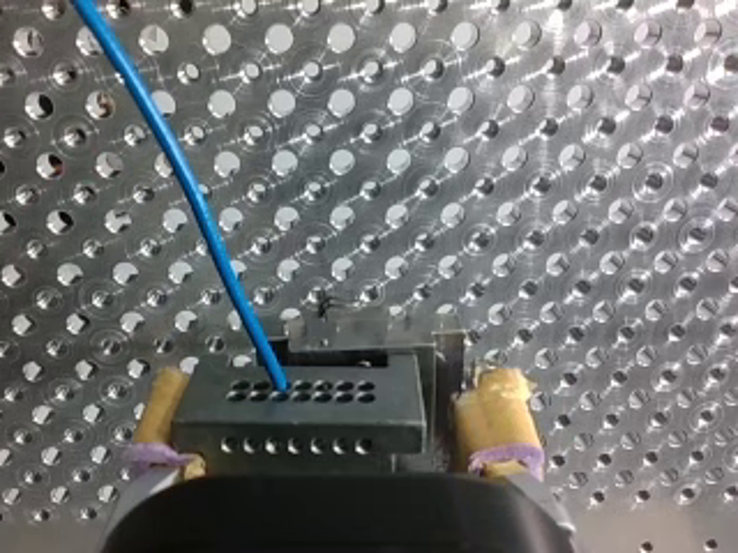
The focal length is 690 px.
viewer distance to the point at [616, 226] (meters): 0.259
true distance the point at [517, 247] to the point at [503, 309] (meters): 0.025
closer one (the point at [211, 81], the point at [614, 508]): point at [211, 81]
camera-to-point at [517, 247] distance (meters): 0.259
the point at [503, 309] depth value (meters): 0.268
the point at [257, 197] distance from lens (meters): 0.244
